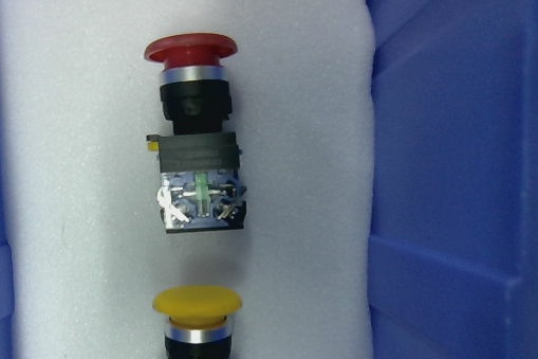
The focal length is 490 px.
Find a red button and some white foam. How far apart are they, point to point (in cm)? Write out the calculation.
Red button: pixel (191, 133), depth: about 19.8 cm
White foam: pixel (63, 196), depth: about 23.0 cm
Gap across the image: about 6.5 cm
Depth gap = 23.0 - 19.8 = 3.2 cm
Straight-line distance = sqrt(gap across the image^2 + depth gap^2) = sqrt(6.5^2 + 3.2^2) = 7.2 cm
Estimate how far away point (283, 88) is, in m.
0.224
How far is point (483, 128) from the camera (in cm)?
13.9
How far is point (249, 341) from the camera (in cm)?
23.6
